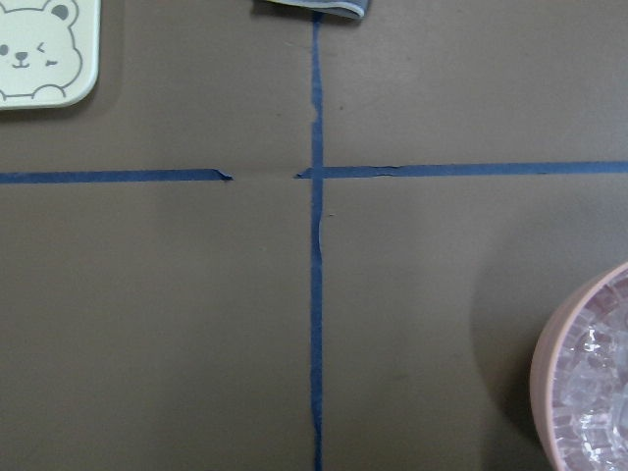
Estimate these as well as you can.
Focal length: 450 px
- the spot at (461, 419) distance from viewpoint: 365 millimetres.
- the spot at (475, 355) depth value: 371 millimetres.
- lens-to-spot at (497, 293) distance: 376 millimetres.
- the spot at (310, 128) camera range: 397 millimetres.
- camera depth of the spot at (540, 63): 398 millimetres.
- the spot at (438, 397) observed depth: 368 millimetres.
